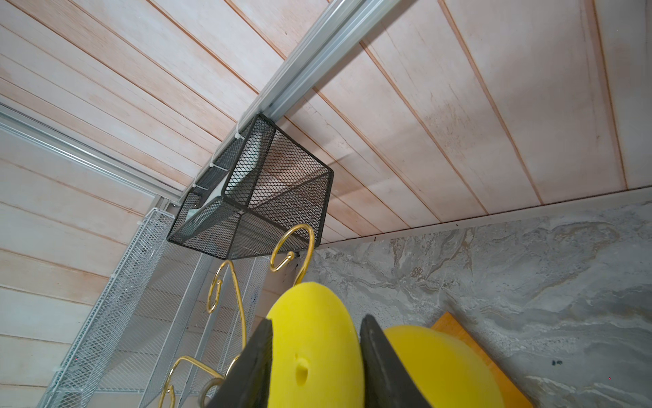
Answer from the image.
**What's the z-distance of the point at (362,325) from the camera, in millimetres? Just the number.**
91

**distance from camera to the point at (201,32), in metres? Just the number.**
0.259

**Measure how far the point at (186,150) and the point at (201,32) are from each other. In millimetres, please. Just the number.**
240

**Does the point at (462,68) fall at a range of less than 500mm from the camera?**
Yes

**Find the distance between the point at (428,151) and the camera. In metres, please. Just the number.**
0.321

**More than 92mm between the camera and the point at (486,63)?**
Yes

